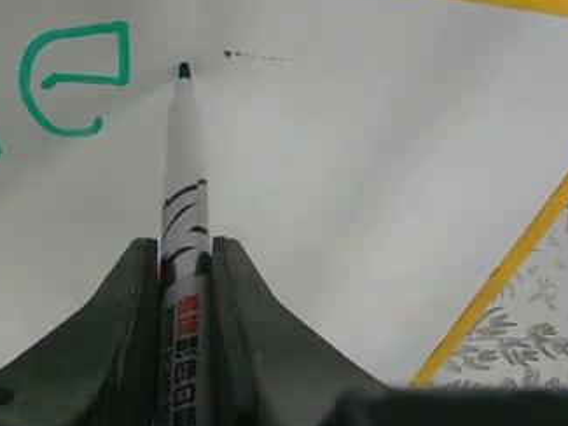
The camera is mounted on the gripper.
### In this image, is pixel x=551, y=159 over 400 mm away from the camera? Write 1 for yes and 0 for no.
0

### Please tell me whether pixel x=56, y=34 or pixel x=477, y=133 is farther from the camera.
Pixel x=477, y=133.

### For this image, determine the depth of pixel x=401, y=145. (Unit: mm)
214 mm.

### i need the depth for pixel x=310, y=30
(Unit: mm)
182 mm.

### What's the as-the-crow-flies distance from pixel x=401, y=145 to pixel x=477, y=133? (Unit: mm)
21 mm.

